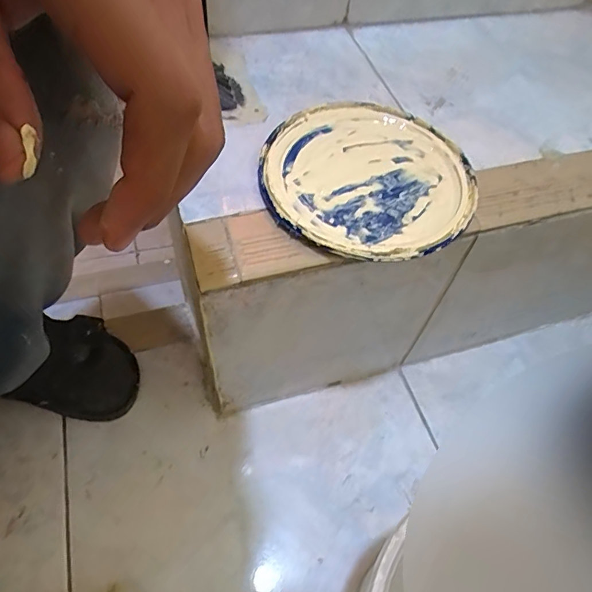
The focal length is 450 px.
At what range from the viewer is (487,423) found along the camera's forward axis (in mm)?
552

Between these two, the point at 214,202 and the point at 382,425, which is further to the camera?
the point at 382,425

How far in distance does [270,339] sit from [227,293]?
0.100 metres

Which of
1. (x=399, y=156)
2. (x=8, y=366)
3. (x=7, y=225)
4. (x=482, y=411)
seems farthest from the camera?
(x=482, y=411)

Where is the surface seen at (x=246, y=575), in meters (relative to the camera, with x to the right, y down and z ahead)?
(-0.049, 0.277, 0.446)

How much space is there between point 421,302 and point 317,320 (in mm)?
108

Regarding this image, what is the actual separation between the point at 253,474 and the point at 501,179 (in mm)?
389

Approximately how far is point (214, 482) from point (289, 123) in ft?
1.237

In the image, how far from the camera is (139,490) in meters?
0.477

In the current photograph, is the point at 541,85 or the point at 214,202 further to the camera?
the point at 541,85

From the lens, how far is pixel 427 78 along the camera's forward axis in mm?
470

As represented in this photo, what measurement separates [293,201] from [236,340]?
13.0 centimetres

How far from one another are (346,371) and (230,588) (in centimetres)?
25.3

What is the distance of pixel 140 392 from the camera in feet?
1.745

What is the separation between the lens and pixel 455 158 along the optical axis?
39.3 centimetres

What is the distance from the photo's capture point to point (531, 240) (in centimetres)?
41.3

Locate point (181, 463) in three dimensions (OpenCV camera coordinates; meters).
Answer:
(-0.125, 0.184, 0.494)

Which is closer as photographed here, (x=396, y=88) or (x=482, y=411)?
(x=396, y=88)

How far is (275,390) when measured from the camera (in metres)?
0.520

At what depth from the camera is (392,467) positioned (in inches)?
19.89

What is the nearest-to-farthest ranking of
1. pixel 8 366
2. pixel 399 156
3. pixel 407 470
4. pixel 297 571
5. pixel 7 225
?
pixel 7 225 < pixel 8 366 < pixel 399 156 < pixel 297 571 < pixel 407 470

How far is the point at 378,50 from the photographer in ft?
1.603

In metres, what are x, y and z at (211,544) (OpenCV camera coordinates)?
(-0.085, 0.253, 0.458)
